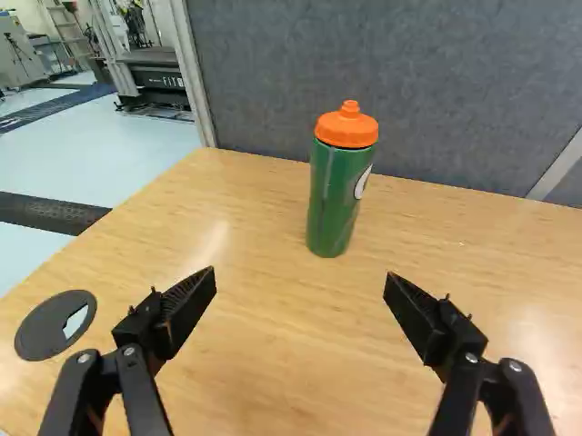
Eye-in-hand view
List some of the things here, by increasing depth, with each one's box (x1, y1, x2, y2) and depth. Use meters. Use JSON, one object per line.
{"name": "green water bottle", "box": [306, 100, 378, 257], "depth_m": 0.228}
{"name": "gray partition panel", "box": [186, 0, 582, 196], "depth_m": 0.410}
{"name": "black treadmill", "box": [117, 46, 190, 110], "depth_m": 2.267}
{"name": "metal ladder", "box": [43, 0, 95, 70], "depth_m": 4.260}

